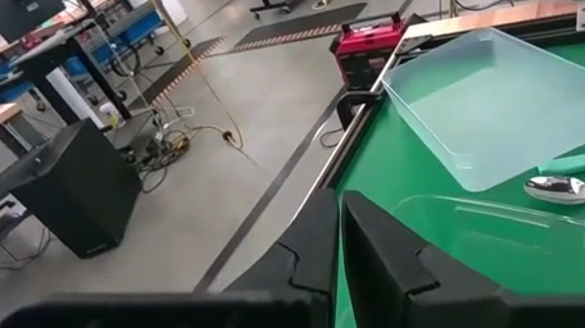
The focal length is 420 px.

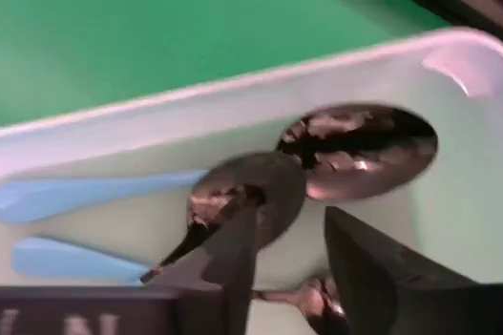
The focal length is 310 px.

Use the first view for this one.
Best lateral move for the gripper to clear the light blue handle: left.
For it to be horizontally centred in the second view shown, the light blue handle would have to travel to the right.
